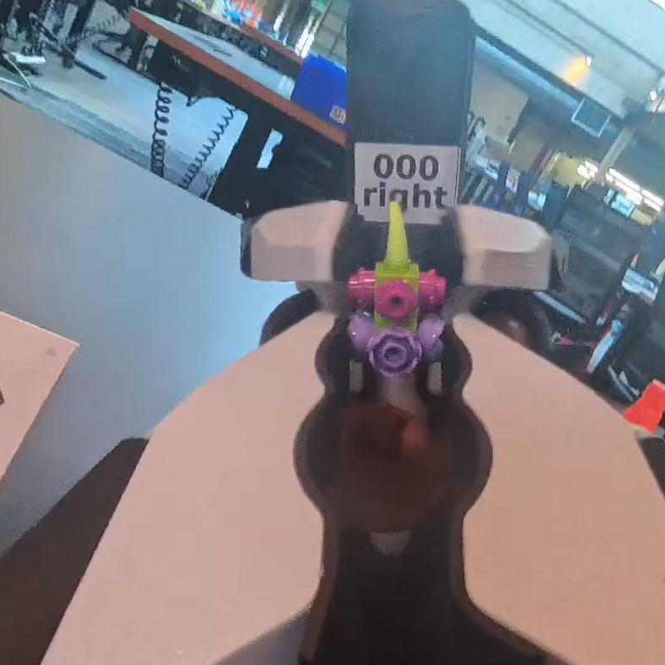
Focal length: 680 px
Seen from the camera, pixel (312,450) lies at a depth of 9 cm.
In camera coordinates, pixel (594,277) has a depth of 348 cm.
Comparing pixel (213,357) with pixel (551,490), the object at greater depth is pixel (213,357).
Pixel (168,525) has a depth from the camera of 8 cm.
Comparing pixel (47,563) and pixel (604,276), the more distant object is pixel (604,276).
